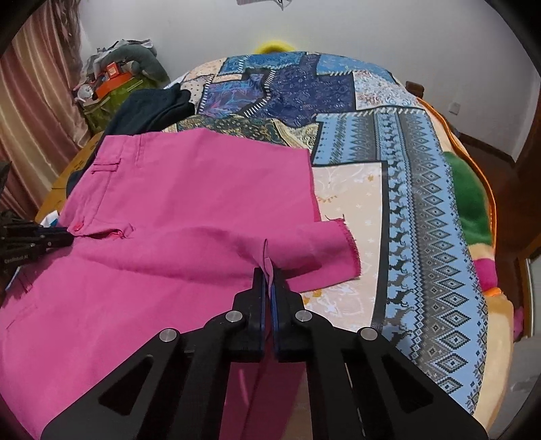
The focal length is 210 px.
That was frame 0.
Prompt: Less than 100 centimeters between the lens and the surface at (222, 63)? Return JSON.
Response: {"estimate": true}

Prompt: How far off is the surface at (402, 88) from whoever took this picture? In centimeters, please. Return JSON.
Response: {"estimate_cm": 29.4}

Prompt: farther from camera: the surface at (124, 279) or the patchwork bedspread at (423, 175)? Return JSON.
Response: {"estimate": "patchwork bedspread at (423, 175)"}

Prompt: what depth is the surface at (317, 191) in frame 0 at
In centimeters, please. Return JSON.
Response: {"estimate_cm": 22.6}

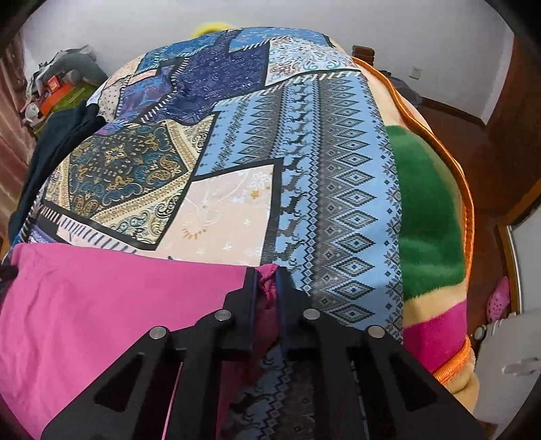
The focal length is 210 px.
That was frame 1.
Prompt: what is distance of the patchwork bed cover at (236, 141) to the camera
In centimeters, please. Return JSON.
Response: {"estimate_cm": 20.0}

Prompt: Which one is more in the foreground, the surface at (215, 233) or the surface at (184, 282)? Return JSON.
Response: {"estimate": "surface at (184, 282)"}

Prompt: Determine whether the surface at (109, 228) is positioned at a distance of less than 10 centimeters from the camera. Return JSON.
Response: {"estimate": false}

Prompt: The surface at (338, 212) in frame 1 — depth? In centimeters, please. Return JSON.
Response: {"estimate_cm": 12.4}

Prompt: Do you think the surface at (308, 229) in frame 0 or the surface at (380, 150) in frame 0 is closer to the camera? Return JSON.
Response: {"estimate": "surface at (308, 229) in frame 0"}

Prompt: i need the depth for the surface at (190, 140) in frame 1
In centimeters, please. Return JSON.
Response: {"estimate_cm": 23.2}

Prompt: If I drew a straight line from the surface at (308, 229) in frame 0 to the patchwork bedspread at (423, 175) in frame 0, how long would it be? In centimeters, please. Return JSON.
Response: {"estimate_cm": 16.6}

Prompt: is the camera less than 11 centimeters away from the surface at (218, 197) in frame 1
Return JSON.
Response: {"estimate": false}

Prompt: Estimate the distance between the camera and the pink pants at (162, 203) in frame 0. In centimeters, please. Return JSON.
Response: {"estimate_cm": 19.9}

